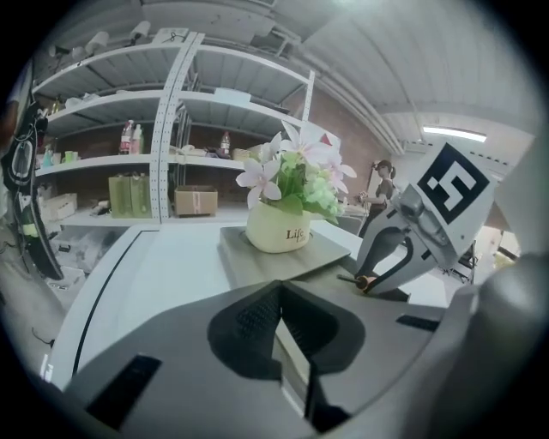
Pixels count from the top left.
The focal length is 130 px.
Tell me if point (x=288, y=204) is farther away than point (x=157, y=183). (Y/N) -> N
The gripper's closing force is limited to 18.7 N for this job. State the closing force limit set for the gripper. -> The closing force limit is 18.7 N.
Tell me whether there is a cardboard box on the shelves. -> Yes, there is.
Please verify whether the lens is less than 200 cm from point (x=167, y=213). (Y/N) -> Y
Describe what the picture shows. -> A fisheye view over a gripper shows a pot of pale flowers on a gray board on a white table, with another gripper bearing a black-and-white marker on the right, and shelves and a person in the background.
The point at pixel (x=359, y=280) — depth in cm? Number only. -> 15
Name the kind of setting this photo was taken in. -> A workshop or lab room
